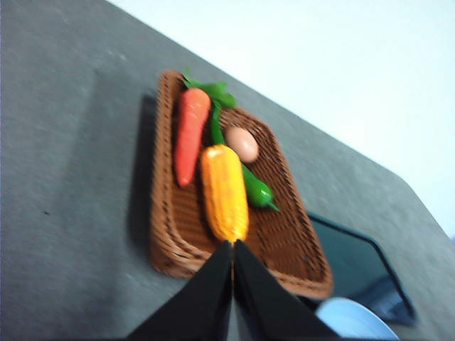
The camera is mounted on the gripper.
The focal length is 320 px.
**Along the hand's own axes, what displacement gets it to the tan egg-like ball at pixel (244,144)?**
right: 1.5 cm, down: 5.3 cm and forward: 33.5 cm

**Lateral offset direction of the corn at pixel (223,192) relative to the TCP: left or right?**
left

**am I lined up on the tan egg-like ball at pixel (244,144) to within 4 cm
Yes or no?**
no

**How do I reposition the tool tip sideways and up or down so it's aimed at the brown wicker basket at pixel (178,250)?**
left: 3.9 cm and down: 6.2 cm

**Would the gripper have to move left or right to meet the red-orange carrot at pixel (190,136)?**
left

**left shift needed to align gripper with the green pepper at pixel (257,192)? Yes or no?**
no

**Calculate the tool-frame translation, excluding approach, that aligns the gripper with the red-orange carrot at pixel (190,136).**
left: 5.1 cm and down: 2.4 cm

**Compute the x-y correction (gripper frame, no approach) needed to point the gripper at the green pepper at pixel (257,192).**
right: 2.9 cm and down: 9.3 cm

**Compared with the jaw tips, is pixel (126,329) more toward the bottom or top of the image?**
bottom

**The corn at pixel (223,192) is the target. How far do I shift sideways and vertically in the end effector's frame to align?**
left: 1.1 cm and down: 6.7 cm

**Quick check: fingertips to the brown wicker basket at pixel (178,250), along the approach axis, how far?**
9.0 cm

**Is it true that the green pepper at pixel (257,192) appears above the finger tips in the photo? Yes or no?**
yes

